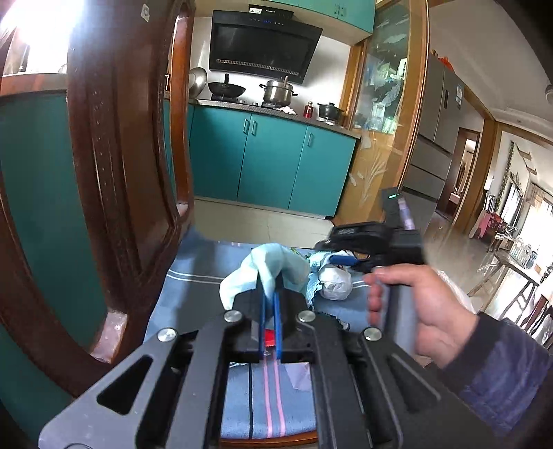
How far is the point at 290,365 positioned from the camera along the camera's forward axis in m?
0.217

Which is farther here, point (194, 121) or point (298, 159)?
point (298, 159)

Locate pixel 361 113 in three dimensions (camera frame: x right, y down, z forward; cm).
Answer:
(79.9, -93.5, 151.9)

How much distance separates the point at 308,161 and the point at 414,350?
1.556m

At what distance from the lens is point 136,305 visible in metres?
0.179

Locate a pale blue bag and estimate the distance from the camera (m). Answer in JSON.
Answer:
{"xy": [272, 266], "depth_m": 0.106}

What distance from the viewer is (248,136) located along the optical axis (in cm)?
144.0

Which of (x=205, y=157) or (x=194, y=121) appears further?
(x=205, y=157)

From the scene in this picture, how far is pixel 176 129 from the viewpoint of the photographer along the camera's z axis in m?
0.332

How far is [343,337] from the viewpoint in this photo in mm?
70

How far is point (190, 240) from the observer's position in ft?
1.339

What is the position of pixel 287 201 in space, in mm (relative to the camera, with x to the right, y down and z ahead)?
(156, -170, 1703)

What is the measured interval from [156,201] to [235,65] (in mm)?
1854

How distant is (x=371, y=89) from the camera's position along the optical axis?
52.61 inches

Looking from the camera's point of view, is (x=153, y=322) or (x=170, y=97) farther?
(x=170, y=97)

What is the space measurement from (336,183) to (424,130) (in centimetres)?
94.2

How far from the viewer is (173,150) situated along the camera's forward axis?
0.352 metres

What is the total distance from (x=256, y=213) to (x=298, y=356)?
5.216ft

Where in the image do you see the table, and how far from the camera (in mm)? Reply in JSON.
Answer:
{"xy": [200, 276], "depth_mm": 366}
